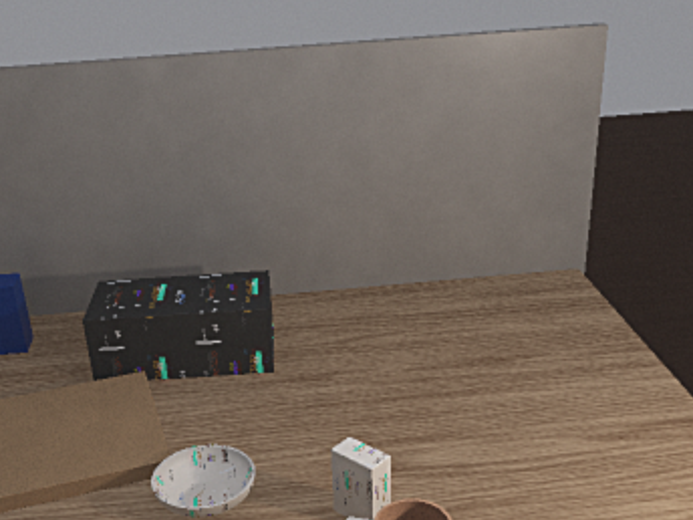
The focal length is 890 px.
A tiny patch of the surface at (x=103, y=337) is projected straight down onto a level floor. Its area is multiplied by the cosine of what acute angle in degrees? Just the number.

90

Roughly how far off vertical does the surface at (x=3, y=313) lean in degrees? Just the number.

0

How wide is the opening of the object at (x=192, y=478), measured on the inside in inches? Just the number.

4.4

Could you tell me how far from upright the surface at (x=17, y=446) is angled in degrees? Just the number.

90

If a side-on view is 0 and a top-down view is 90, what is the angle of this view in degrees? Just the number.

24

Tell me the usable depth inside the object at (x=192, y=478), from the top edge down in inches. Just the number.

1.2

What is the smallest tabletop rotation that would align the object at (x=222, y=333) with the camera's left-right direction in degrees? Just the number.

4

